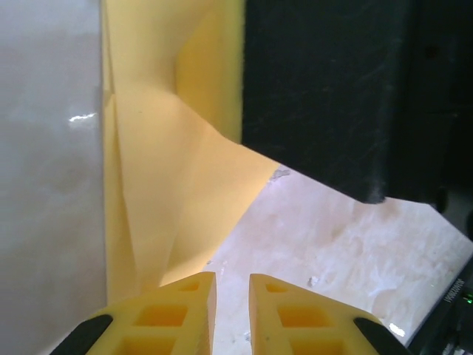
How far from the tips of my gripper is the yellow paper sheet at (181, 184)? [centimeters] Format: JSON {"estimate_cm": 3.9}
